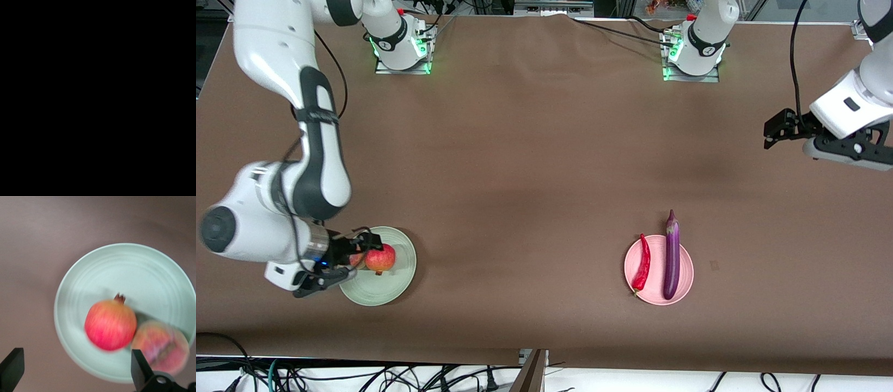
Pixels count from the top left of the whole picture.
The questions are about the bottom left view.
From where the picture was taken, the pomegranate seen at (x=110, y=324) is about 255 mm away.
To aim directly at the green plate seen at (x=80, y=281), the end effector must shift, in its own camera frame, up.
In the photo, the pomegranate seen at (x=110, y=324) is found to the right of the gripper.
The camera's distance to the green plate seen at (x=80, y=281) comes out to 309 mm.
